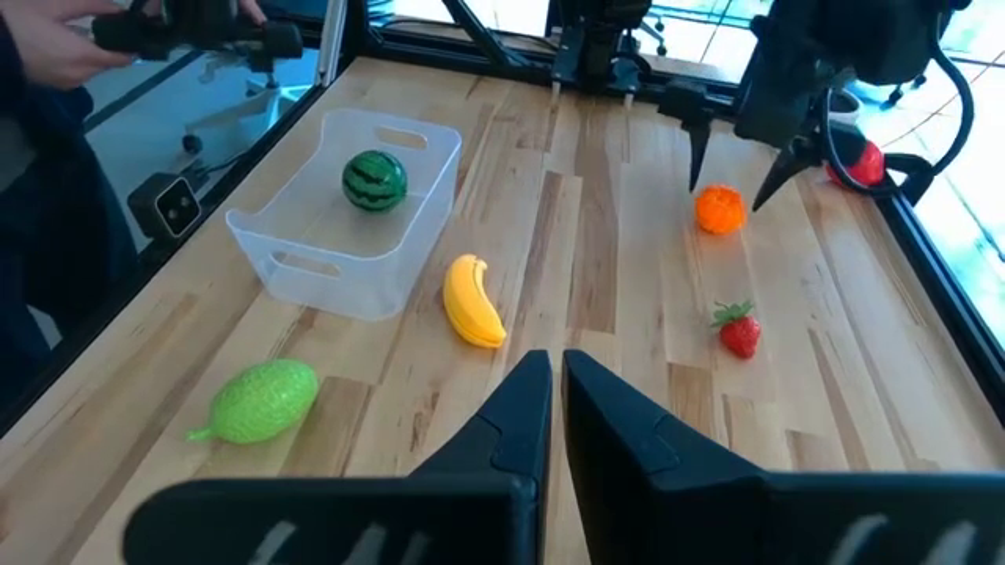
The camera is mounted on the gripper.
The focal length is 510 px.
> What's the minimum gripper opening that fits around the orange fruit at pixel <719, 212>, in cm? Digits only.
4.9
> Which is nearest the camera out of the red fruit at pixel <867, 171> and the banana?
banana
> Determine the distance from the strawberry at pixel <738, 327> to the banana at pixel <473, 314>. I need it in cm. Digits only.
22.6
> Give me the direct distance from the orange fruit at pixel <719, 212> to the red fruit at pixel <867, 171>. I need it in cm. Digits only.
23.8
